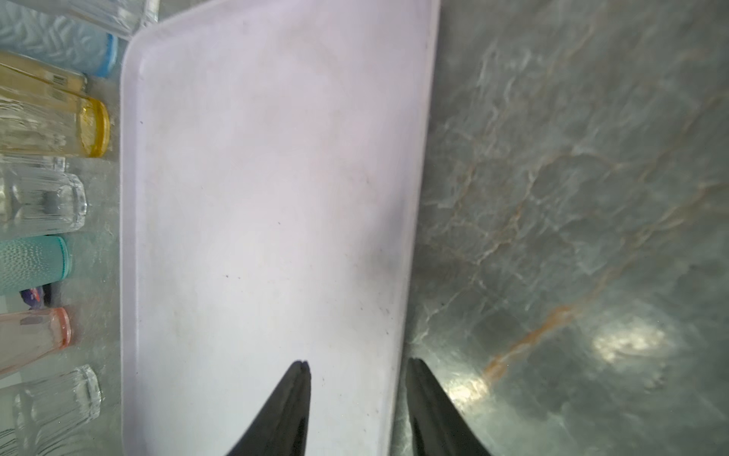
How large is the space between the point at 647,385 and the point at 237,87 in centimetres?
23.5

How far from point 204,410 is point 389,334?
182mm

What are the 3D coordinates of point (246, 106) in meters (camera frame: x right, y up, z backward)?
(-0.070, 0.071, -0.164)

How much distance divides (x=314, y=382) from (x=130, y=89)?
0.296m

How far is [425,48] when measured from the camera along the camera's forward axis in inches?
4.37

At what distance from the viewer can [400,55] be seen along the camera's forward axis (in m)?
0.115

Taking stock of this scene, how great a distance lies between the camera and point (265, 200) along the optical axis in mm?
160

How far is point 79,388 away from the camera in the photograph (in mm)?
309

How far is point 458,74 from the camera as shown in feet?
0.350

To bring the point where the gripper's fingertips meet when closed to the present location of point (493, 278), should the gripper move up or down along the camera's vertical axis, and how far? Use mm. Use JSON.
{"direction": "up", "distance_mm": 31}

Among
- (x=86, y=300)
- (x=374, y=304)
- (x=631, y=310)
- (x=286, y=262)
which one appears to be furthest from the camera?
(x=86, y=300)

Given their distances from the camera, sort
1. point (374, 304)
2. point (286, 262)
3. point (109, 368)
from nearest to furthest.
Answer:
point (374, 304) → point (286, 262) → point (109, 368)

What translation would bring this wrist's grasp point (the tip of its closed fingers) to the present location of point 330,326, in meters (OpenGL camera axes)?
(-0.014, -0.002, -0.048)

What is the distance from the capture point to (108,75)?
264mm

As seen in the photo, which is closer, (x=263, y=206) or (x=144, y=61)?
(x=263, y=206)

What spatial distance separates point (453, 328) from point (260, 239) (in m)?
0.121

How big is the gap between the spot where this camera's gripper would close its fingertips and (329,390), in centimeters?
6.5

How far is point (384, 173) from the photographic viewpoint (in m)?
0.122

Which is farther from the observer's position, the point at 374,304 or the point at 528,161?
the point at 374,304

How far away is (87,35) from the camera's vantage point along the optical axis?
218mm

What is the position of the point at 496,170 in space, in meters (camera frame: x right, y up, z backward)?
(0.056, 0.021, -0.102)

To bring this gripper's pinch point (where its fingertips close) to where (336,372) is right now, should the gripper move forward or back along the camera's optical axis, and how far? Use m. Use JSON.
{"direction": "forward", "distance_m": 0.048}

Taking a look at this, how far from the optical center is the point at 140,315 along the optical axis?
0.824 feet

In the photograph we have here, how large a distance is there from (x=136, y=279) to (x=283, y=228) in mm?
202

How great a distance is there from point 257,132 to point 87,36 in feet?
0.666

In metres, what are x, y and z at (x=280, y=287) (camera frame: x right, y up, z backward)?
(-0.047, -0.036, -0.158)

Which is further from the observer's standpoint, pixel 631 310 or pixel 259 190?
pixel 259 190
